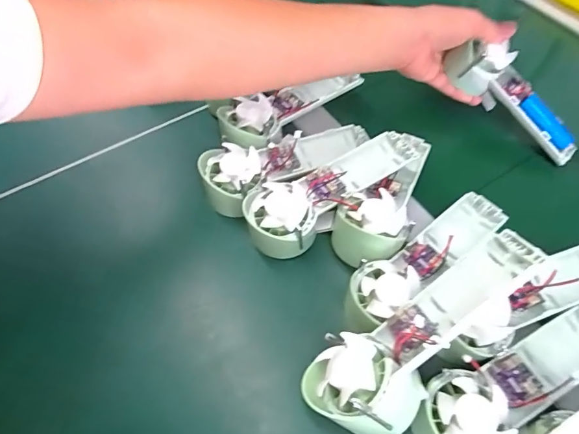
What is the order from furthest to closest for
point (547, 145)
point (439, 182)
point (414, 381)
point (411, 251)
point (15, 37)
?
point (439, 182) → point (547, 145) → point (411, 251) → point (414, 381) → point (15, 37)

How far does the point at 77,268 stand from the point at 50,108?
54.9cm

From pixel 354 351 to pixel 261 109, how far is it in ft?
0.823

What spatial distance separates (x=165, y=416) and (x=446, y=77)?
663 millimetres

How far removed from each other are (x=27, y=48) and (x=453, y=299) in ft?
1.003

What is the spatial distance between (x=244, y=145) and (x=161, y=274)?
1.403 ft

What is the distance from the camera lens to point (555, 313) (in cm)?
32.8

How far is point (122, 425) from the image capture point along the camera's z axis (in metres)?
0.666

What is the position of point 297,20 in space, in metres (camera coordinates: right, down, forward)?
(0.007, -0.163, 0.334)

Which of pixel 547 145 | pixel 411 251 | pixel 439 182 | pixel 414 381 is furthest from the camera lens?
pixel 439 182

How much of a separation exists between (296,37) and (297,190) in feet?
0.414

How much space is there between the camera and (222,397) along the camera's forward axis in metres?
0.726

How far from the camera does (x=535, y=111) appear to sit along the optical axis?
0.432 metres

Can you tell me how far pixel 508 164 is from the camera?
1.509ft

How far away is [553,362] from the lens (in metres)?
0.316

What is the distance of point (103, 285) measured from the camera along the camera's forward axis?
29.48 inches

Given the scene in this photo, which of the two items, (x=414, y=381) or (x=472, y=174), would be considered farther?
(x=472, y=174)

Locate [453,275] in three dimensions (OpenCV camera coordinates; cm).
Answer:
(11.5, 4.1, 28.6)

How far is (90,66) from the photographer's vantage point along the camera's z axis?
0.252 meters

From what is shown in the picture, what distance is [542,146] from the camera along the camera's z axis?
43.8 cm

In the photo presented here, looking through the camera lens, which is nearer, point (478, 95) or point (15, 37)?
point (15, 37)

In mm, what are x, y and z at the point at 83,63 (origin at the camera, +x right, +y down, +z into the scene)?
(-128, -95, 250)

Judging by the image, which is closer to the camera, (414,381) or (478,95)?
(414,381)
